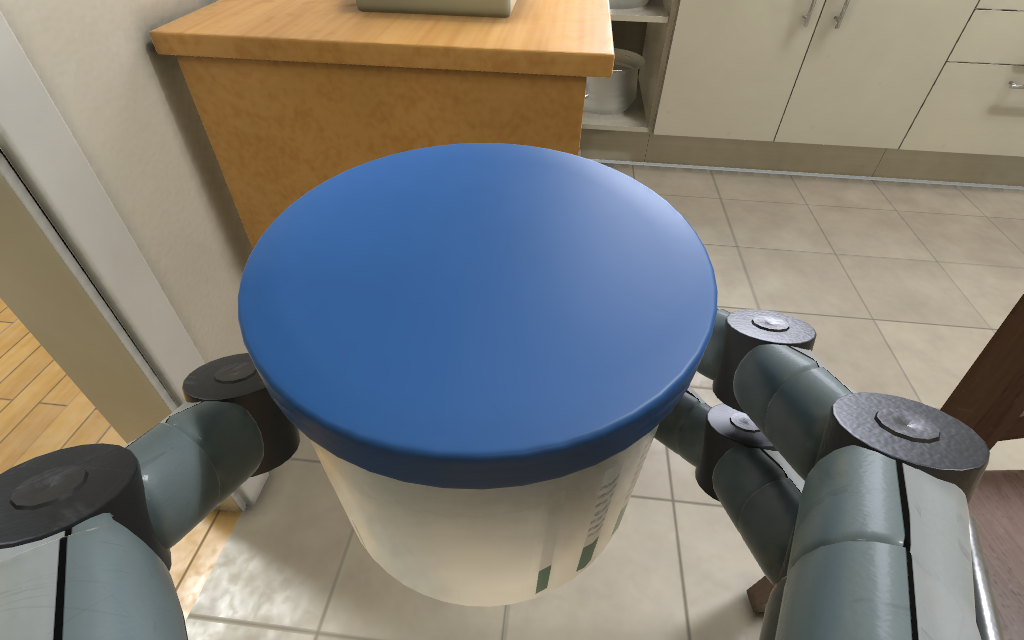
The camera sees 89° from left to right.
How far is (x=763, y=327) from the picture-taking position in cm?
9.9

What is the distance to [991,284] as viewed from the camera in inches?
60.14

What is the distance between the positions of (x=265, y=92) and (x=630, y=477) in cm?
77.9

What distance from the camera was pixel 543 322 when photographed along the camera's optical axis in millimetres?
84

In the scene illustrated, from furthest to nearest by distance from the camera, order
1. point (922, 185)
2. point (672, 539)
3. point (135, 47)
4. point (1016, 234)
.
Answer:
point (922, 185)
point (1016, 234)
point (672, 539)
point (135, 47)

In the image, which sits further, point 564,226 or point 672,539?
point 672,539

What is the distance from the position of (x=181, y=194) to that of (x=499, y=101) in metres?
0.48

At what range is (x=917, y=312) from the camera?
1433 millimetres

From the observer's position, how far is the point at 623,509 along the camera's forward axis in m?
0.12

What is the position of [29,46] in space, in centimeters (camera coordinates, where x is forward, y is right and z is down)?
(53.0, -49.1, -27.8)

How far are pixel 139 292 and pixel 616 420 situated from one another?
785mm

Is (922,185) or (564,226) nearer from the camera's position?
(564,226)

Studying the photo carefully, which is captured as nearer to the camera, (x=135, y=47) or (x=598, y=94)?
(x=135, y=47)

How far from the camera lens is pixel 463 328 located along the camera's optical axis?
0.08 meters

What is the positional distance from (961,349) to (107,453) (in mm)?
1742

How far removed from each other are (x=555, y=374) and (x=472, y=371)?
0.040 feet

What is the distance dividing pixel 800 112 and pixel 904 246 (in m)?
0.56

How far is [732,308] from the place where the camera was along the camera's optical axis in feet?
4.71

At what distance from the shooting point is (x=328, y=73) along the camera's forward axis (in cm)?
67.9

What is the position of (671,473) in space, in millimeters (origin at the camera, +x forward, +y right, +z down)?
(1062, 325, 313)

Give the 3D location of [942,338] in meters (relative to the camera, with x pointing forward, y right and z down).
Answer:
(1.360, 1.124, 0.048)

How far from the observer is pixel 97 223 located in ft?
1.99

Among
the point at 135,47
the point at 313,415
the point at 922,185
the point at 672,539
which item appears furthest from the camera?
the point at 922,185
